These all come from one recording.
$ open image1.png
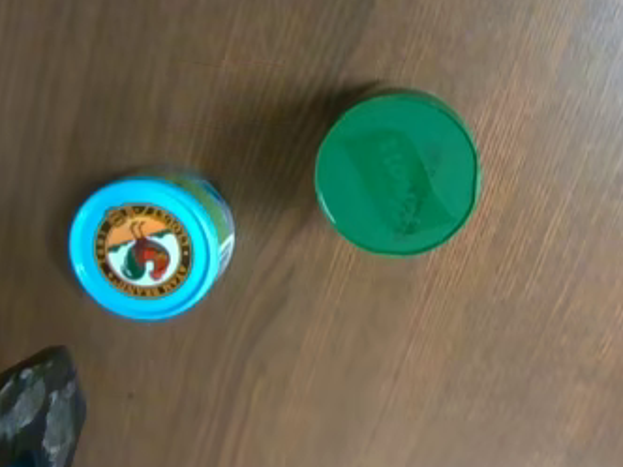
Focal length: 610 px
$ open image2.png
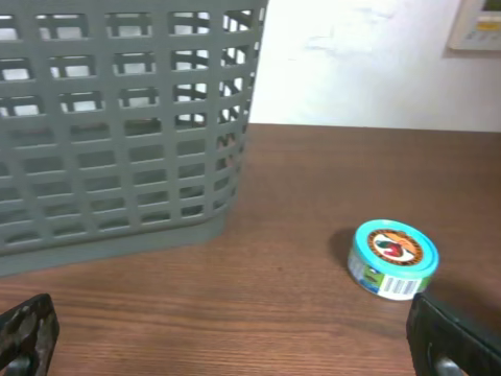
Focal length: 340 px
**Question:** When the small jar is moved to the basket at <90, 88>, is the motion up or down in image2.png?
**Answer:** Up

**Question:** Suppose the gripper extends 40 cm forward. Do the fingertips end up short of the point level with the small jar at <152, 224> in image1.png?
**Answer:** No

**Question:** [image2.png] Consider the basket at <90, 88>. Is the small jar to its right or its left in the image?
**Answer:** Right

